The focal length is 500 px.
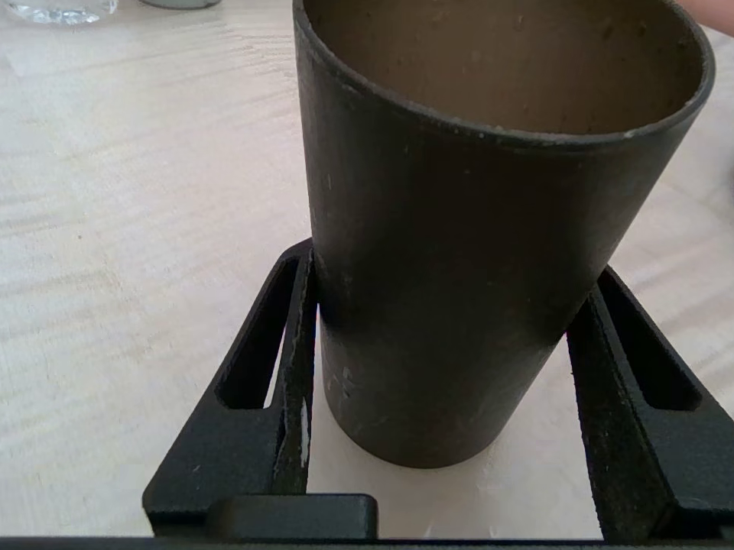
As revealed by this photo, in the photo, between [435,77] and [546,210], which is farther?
[435,77]

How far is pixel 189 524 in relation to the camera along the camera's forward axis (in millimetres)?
71

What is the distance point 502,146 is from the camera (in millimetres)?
62

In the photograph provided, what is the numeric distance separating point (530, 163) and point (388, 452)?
9.8cm

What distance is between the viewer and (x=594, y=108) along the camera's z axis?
0.352ft

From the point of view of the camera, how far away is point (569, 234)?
0.246ft

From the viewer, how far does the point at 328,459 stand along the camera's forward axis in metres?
0.14

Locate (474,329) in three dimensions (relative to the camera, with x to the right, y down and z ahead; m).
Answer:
(0.020, 0.010, 0.094)

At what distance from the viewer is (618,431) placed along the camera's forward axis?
86mm

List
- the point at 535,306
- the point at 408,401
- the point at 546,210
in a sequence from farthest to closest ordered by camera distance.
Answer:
the point at 408,401 → the point at 535,306 → the point at 546,210

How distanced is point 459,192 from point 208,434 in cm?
5.5

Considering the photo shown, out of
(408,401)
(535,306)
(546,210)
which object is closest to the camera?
(546,210)

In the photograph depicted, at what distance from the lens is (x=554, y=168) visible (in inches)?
2.51

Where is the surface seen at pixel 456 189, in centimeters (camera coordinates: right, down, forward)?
(1.3, -1.2, 6.9)

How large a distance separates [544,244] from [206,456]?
6.2 centimetres

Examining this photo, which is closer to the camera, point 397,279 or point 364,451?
point 397,279

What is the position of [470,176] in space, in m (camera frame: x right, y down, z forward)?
(0.014, -0.013, 0.066)

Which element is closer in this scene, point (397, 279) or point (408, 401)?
point (397, 279)

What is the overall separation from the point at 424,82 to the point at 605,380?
0.08m

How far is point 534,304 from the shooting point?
0.09m

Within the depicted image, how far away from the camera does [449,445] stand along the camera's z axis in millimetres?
131

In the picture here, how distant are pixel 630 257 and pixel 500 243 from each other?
0.16m
